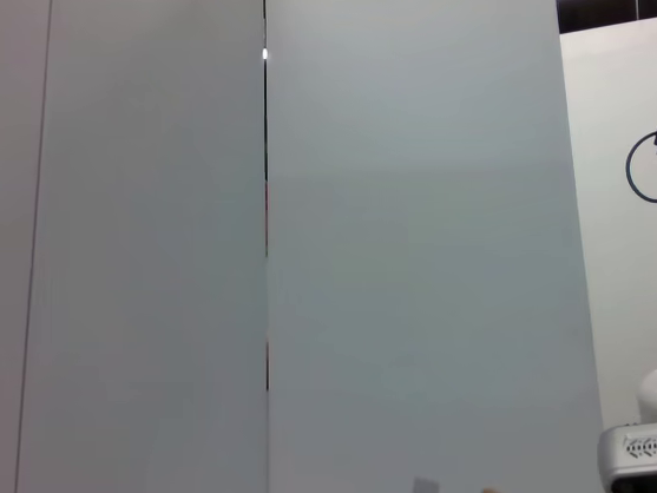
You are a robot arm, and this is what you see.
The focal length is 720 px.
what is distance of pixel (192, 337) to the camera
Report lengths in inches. 32.0 in.
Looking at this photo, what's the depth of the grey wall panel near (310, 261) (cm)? 99.0 cm.
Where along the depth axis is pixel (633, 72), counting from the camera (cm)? 330.3 cm.
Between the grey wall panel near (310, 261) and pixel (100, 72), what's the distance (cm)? 38.8 cm.
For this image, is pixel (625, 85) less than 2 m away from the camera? No.
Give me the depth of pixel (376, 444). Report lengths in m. 0.909 m.
